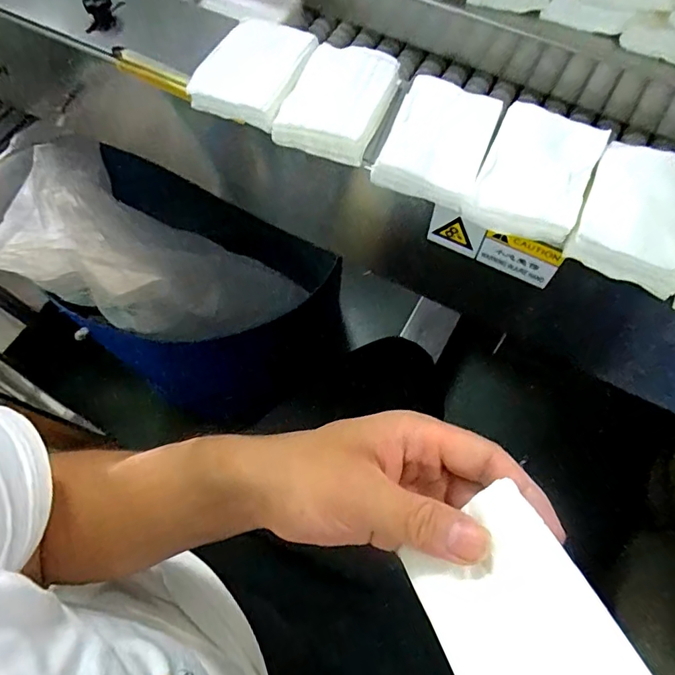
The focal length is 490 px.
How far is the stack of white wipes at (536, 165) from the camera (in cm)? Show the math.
Edges: (557, 114), (509, 235)
Physical span ≈ 9.6 cm
Span in the image = sqrt((557 - 509)^2 + (235 - 114)^2) = 130 px
Depth = focal length * physical span / span in the image = 490 * 9.6 / 130 = 36.2 cm
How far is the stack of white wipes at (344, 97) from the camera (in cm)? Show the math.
Edges: (363, 47), (312, 154)
Physical span ≈ 9.5 cm
Span in the image = sqrt((363 - 312)^2 + (154 - 47)^2) = 119 px
Depth = focal length * physical span / span in the image = 490 * 9.5 / 119 = 39.1 cm
